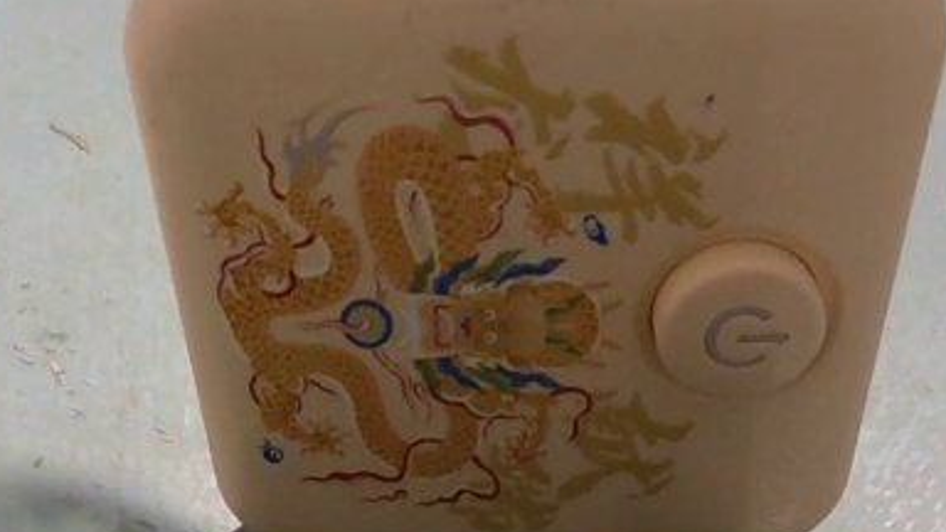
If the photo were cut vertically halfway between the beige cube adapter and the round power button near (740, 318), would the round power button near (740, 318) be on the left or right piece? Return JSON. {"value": "right"}
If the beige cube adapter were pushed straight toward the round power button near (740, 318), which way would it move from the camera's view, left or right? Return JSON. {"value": "right"}
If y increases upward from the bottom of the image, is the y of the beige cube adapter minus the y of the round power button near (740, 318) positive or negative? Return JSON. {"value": "positive"}
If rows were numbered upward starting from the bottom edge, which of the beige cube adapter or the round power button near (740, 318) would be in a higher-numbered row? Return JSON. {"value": "the beige cube adapter"}
